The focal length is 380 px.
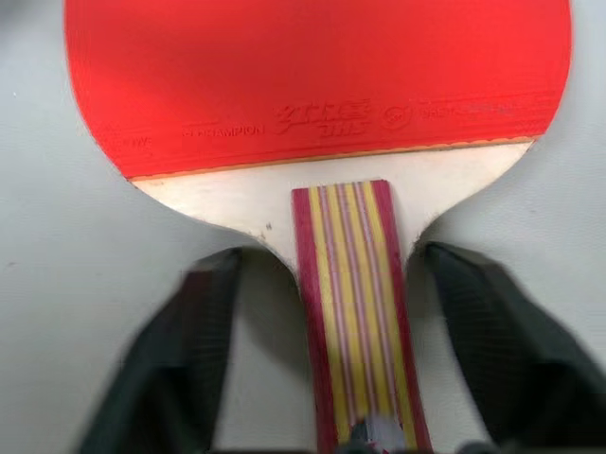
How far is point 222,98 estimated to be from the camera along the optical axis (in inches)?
3.96

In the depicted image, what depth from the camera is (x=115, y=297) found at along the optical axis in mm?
109

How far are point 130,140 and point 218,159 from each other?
2.4 centimetres

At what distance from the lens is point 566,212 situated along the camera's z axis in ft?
0.384

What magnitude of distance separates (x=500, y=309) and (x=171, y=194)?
8.2 cm

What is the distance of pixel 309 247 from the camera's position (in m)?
0.092

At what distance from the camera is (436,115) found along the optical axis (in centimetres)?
10.2

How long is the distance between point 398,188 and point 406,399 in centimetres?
5.1

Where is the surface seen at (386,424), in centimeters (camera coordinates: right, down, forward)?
(1.9, 4.1, 7.9)

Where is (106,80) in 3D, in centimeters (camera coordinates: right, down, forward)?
(-5.1, -4.0, 9.9)

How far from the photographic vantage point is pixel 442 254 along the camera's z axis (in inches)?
3.68

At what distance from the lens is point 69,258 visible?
111 mm

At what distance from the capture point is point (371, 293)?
87 millimetres

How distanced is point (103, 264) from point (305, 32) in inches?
3.48

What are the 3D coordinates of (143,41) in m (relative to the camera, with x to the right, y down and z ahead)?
(-0.042, -0.051, 0.099)

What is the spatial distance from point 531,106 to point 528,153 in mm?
23

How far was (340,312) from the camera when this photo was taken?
0.281ft

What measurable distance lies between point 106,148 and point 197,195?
0.027 metres
